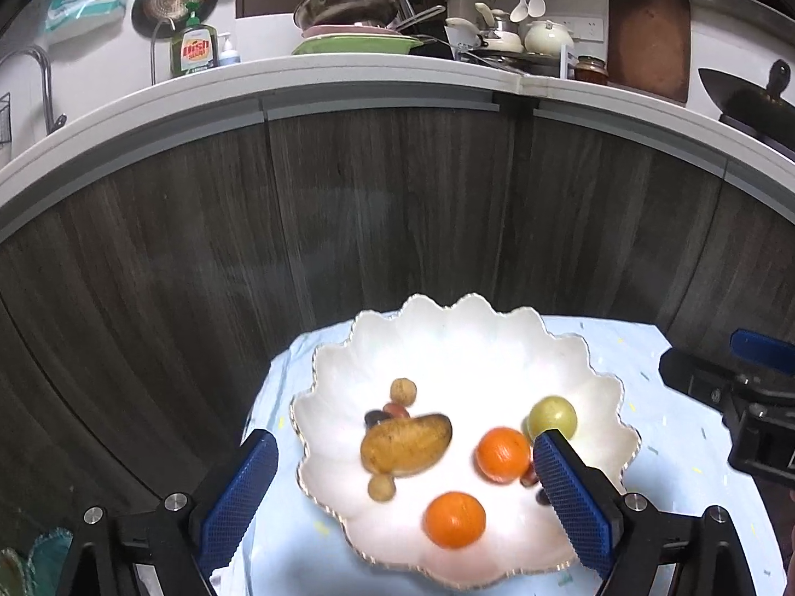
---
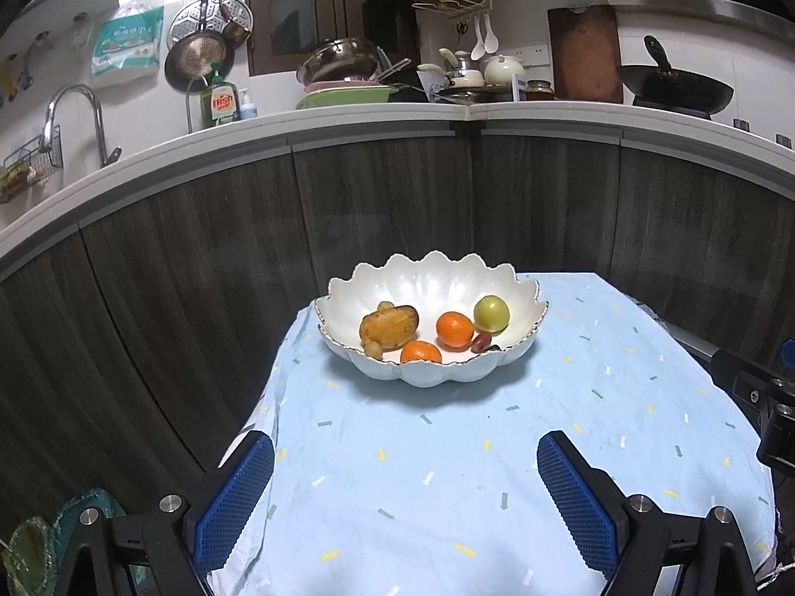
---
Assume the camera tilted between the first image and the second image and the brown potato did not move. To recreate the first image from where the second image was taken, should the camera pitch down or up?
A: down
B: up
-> B: up
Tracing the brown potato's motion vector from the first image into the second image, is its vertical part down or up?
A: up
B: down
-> A: up
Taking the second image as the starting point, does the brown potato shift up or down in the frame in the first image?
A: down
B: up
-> A: down
